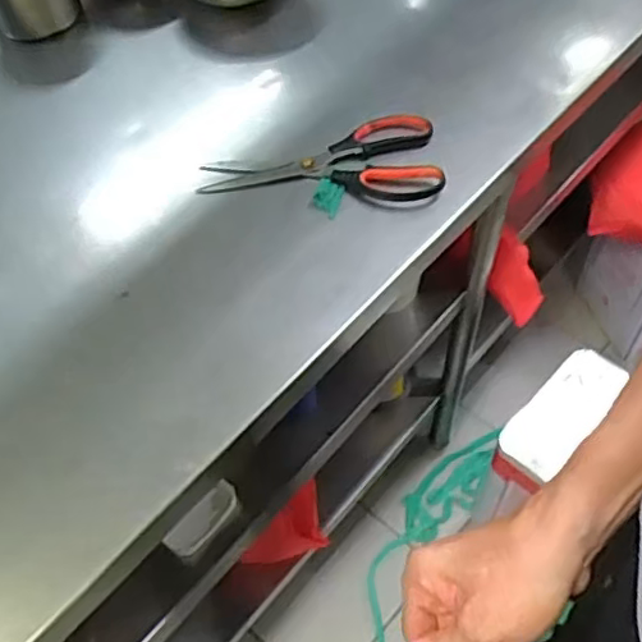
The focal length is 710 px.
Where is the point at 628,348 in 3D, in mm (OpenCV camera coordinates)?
(640, 57, 1498)

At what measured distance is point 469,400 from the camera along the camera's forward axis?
146.0 centimetres

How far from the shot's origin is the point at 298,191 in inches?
27.58

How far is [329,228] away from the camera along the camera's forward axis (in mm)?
678

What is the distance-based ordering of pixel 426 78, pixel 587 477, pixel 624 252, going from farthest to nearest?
pixel 624 252 → pixel 426 78 → pixel 587 477

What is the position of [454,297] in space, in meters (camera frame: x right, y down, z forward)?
(0.183, -0.033, 0.982)

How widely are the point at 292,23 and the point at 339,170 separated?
1.012 feet

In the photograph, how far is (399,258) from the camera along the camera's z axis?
2.159 ft

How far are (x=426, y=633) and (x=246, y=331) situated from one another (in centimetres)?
29.8

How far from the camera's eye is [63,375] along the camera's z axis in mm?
608

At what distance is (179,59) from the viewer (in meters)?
0.821

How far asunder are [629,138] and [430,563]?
1.099 metres

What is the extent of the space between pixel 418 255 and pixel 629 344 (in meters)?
1.007

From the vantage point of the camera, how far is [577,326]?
1506 mm

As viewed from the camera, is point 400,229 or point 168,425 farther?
point 400,229

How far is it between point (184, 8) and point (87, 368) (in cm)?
51.2

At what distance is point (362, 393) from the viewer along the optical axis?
0.927m

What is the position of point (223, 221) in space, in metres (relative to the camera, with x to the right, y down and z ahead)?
(-0.095, -0.096, 0.686)

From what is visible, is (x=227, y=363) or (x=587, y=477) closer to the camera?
(x=587, y=477)

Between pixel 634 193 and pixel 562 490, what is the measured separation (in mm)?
1011

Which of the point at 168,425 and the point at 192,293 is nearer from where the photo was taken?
the point at 168,425

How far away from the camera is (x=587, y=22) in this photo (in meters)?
1.395

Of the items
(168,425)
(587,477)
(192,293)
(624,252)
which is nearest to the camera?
(587,477)
